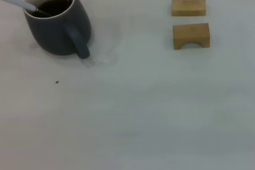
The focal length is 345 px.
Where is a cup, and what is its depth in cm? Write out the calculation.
Pixel: (57, 21)
Edge pixels: (33, 35), (85, 11)
Size in pixels = sqrt((85 - 33)^2 + (35 - 11)^2) = 57 px
Actual size ≈ 9.2 cm
Depth = focal length * actual size / size in pixels = 345 * 9.2 / 57 = 55.7 cm
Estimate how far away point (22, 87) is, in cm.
55.8
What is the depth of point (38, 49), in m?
0.595
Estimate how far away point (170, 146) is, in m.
0.508
